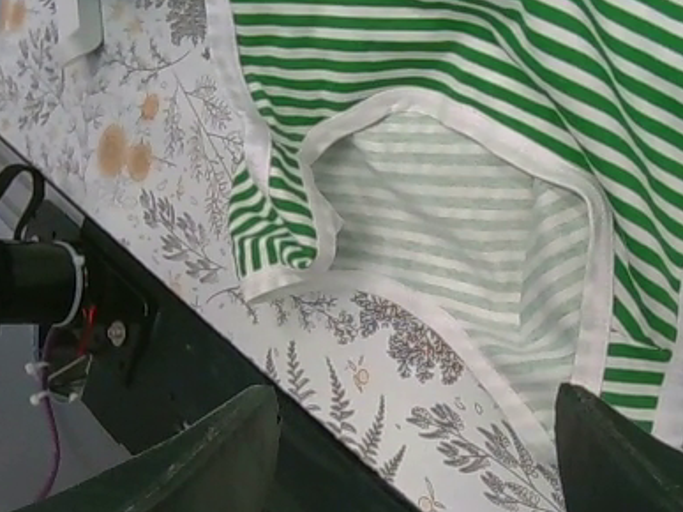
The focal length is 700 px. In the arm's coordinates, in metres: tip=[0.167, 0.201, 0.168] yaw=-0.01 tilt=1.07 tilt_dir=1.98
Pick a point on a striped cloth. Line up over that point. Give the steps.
Striped cloth: at (671, 41)
Going straight down, the gripper lands at: (642, 377)
Offset right in the picture ≈ 0.018 m
Offset up in the picture ≈ 0.118 m
Picture right, in the arm's axes = (cos(yaw), sin(yaw)) = (cos(-0.01), sin(-0.01)) = (1.000, -0.010)
Picture up, in the arm's axes = (-sin(yaw), cos(yaw)) = (0.010, 1.000)
Move = offset right × picture right + offset up × picture up = 0.018 × (1.000, -0.010) + 0.118 × (0.010, 1.000) = (0.019, 0.118) m
New position = tip + move = (0.167, 0.201) + (0.019, 0.118) = (0.186, 0.319) m
Length of the move = √(0.019² + 0.118²) = 0.120 m
Lined up already (within 0.02 m)? 0.120 ≥ 0.02, so no
